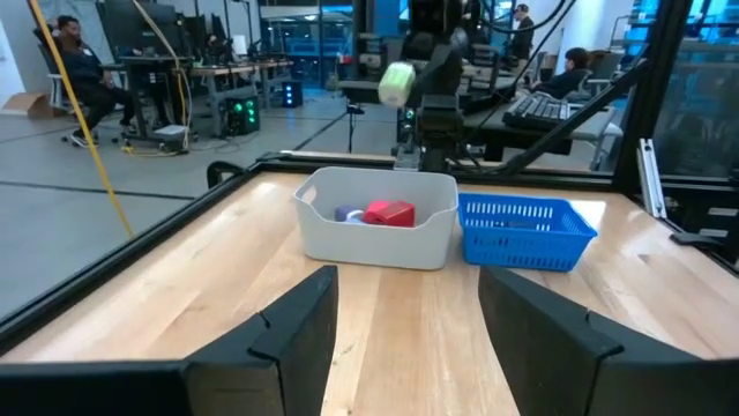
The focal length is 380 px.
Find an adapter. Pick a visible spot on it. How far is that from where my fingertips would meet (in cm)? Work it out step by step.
Where the fingertips would meet: at (407, 277), depth ≈ 11.0 cm
Adapter: at (396, 84), depth ≈ 40.3 cm
Forward = object depth - fingertip depth = 40.3 - 11.0 = 29.3 cm
Right of the fingertips ≈ 1.6 cm
Down from the fingertips ≈ -15.6 cm
Straight-line distance = √(forward² + right² + down²) = √(29.3² + 1.6² + (-15.6)²) = 33.2 cm
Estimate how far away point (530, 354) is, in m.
0.078
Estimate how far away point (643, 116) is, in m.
0.652
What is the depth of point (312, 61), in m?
4.972
